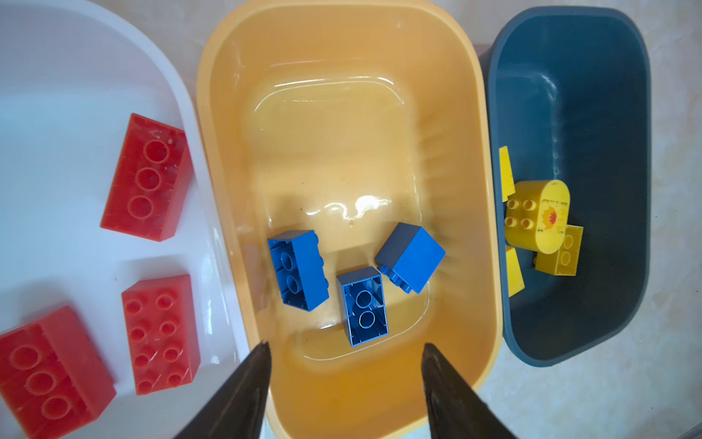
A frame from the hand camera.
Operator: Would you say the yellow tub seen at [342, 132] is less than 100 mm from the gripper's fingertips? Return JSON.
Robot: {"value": false}
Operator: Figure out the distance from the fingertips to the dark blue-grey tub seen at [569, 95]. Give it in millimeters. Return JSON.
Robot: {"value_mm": 310}
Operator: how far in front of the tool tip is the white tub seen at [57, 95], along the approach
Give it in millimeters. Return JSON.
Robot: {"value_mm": 98}
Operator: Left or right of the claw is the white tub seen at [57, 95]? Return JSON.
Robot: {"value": "left"}
